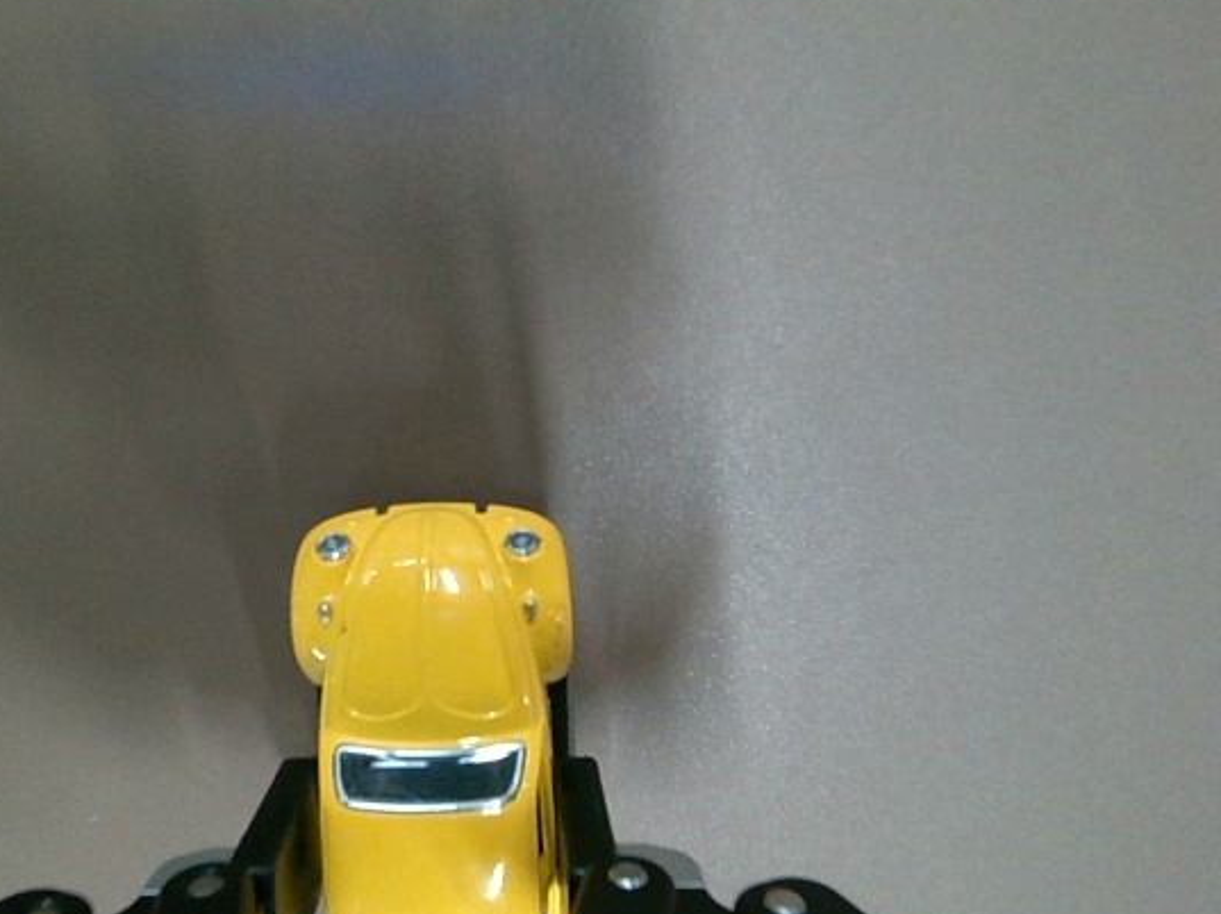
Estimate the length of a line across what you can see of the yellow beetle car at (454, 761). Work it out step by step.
Real size: about 3.5 cm
Edges: (319, 761), (553, 761)
Size in the image = 553 - 319 = 234 px
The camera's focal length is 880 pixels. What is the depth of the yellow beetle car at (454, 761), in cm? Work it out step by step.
Distance = focal length * real size / size in the image = 880 * 3.5 / 234 = 13.2 cm
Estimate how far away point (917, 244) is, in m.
0.146
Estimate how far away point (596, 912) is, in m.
0.107
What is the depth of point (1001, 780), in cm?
16.4
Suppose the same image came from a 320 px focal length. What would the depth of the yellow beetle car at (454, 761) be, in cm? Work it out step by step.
Distance = focal length * real size / size in the image = 320 * 3.5 / 234 = 4.8 cm
